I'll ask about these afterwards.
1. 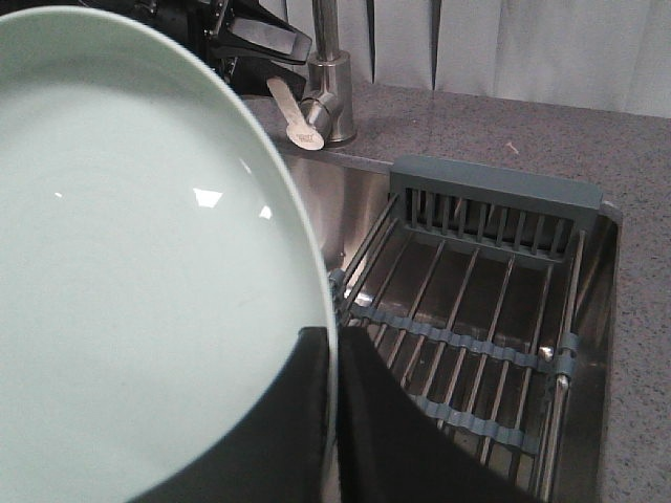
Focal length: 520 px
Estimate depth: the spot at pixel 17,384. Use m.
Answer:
Around 0.166 metres
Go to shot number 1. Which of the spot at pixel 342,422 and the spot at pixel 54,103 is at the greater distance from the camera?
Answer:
The spot at pixel 54,103
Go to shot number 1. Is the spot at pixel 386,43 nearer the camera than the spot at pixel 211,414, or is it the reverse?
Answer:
The spot at pixel 211,414
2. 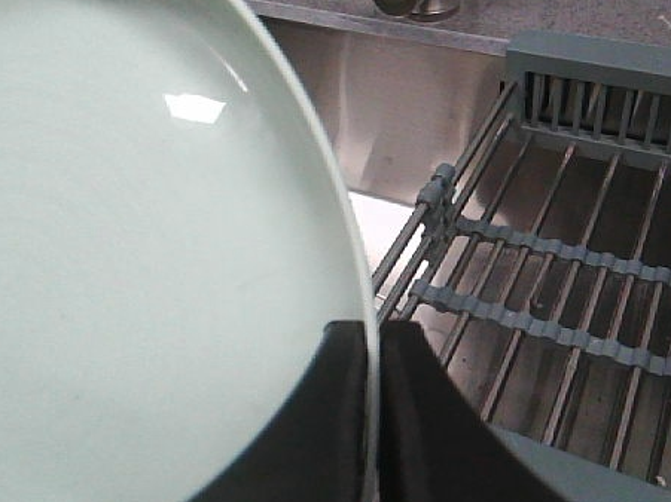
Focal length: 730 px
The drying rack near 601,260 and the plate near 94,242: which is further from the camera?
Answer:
The drying rack
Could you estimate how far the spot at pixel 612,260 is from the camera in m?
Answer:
Around 0.469 metres
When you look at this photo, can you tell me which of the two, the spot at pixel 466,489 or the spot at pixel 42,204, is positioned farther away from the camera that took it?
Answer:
The spot at pixel 42,204
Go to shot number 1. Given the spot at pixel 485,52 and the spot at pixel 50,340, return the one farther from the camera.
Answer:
The spot at pixel 485,52
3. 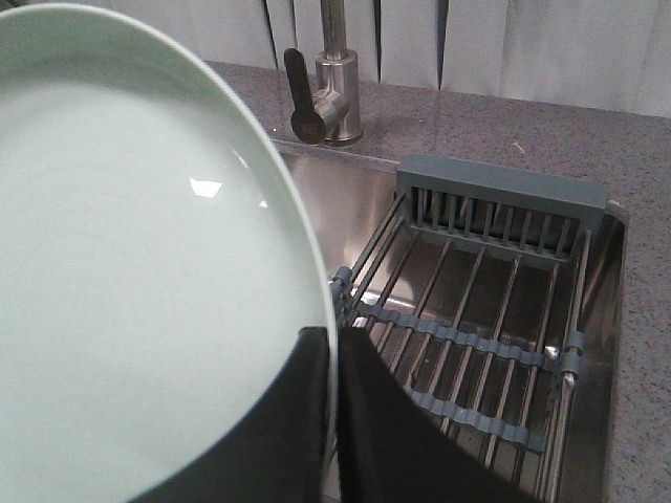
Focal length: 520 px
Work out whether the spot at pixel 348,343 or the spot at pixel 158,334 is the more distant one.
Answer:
The spot at pixel 158,334
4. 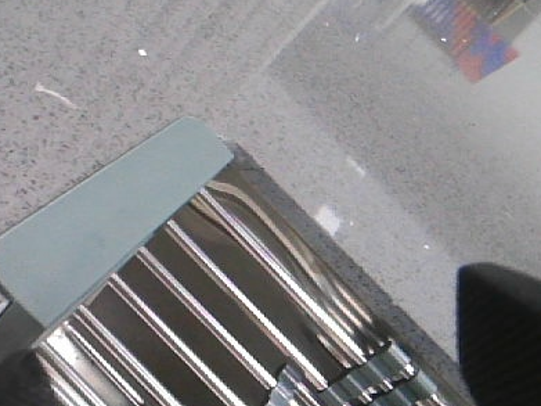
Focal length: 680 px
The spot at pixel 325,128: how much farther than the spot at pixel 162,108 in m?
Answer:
Around 0.145 metres
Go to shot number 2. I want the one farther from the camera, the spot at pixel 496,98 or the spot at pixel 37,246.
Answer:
The spot at pixel 496,98
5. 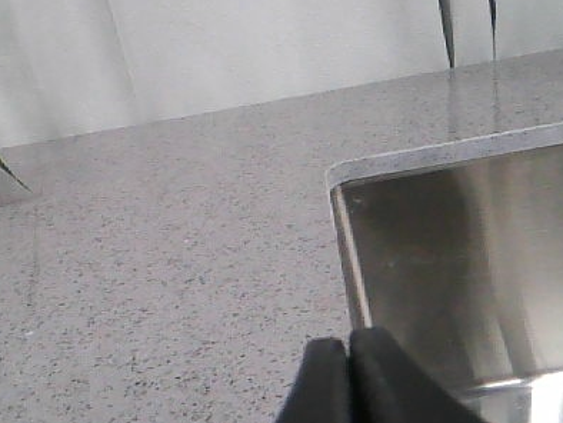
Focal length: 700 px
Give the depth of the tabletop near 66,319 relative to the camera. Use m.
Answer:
Around 0.353 metres
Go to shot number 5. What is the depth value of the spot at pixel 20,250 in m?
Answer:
Around 0.438 metres
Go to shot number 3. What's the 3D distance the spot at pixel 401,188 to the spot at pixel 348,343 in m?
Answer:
Around 0.425 metres
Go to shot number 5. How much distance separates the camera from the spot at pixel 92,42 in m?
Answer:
Around 0.604 metres
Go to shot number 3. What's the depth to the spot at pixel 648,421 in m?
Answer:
Around 0.295 metres
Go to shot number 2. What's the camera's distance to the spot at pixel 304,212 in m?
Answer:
Around 0.155 metres
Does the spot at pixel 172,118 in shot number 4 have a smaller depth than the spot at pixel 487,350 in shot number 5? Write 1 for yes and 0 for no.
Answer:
1
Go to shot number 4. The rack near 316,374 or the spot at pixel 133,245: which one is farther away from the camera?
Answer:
The rack near 316,374
